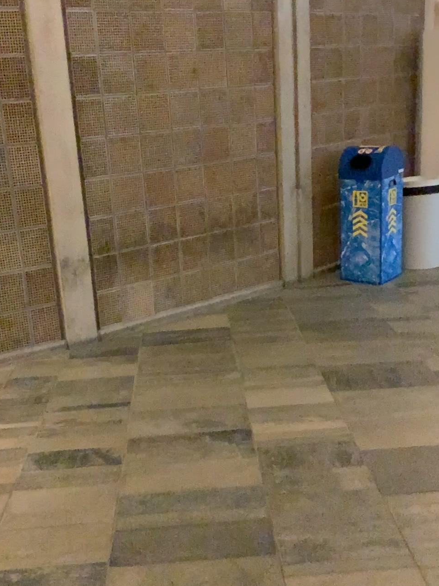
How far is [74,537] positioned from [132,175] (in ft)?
8.84

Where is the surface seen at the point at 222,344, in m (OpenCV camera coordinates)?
(0.02, 0.32, 4.62)

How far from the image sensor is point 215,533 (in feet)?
8.87

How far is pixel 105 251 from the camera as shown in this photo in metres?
4.82

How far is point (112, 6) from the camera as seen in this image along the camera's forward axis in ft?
14.8

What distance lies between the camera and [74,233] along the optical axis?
460 centimetres

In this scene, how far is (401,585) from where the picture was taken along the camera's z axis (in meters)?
2.37

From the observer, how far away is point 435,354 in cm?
426

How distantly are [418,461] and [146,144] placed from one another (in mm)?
2779

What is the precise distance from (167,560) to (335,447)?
102cm

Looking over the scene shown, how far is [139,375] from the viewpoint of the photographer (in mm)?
4221

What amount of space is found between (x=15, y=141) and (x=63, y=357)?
4.44 feet

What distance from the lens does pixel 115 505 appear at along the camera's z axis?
115 inches

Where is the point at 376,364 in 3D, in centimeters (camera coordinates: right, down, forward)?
(90, 41, 416)

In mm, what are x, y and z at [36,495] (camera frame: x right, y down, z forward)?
(-757, 837, 3026)

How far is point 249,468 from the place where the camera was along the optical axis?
3.14 metres
